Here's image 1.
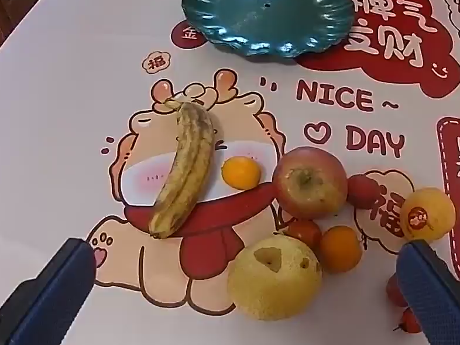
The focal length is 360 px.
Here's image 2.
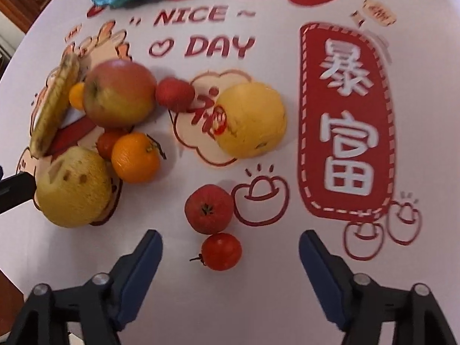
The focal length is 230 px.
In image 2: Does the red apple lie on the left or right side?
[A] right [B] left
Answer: B
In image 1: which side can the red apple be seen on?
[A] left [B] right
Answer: B
